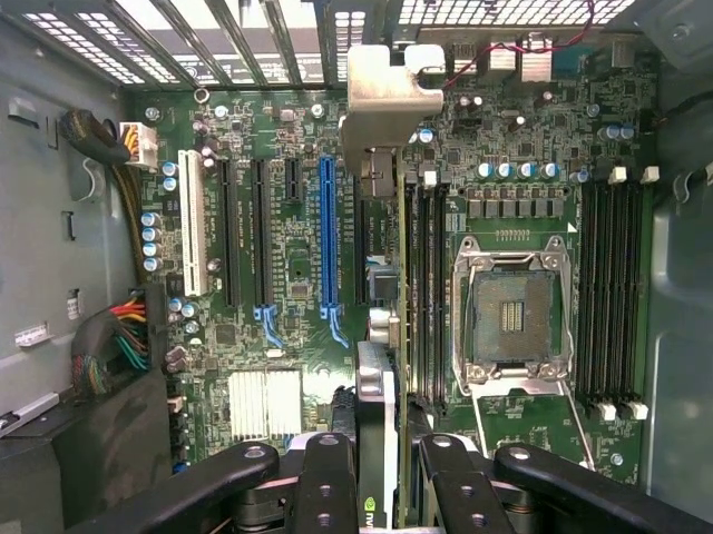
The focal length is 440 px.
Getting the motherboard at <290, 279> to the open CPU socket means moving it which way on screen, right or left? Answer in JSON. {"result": "right"}
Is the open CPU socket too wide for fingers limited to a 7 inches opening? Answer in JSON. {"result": false}
